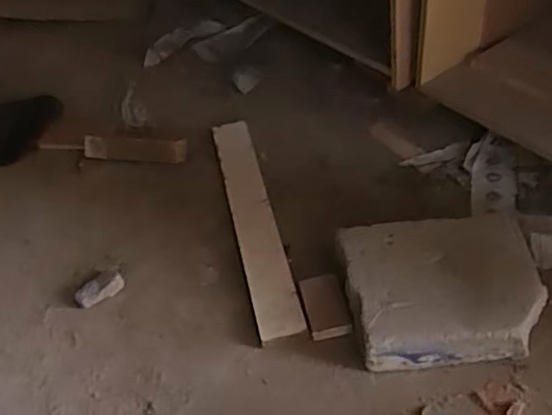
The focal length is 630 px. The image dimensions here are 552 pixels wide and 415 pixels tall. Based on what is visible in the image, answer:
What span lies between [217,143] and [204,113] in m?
0.157

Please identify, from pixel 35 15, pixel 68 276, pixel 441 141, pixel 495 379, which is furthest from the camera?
pixel 35 15

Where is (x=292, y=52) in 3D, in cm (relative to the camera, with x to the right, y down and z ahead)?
(3.5, -33.5, 137.4)

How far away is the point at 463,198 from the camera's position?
102.7 cm

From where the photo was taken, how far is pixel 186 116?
1314 mm

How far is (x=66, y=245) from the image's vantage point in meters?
1.081

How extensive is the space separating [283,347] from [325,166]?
401 mm

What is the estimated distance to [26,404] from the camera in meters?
0.854

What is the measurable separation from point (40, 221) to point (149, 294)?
0.294m

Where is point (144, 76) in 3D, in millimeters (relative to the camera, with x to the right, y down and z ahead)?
(-299, -298, 1443)

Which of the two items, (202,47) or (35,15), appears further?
(35,15)

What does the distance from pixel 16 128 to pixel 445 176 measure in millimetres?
871

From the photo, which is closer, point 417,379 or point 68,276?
point 417,379

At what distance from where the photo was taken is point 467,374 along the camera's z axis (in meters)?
0.797

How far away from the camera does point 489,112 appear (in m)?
1.097

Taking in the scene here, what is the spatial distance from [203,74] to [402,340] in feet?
2.827

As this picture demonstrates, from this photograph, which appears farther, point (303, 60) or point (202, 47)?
point (202, 47)

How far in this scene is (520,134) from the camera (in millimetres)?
1081

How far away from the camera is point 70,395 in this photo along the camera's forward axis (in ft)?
2.805

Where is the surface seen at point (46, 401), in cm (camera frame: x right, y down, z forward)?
(-30.9, 26.1, 85.3)

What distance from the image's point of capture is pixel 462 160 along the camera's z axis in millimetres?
1097

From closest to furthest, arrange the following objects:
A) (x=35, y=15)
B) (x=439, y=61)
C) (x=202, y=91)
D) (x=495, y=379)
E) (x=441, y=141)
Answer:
(x=495, y=379)
(x=441, y=141)
(x=439, y=61)
(x=202, y=91)
(x=35, y=15)

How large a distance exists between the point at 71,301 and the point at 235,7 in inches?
34.18
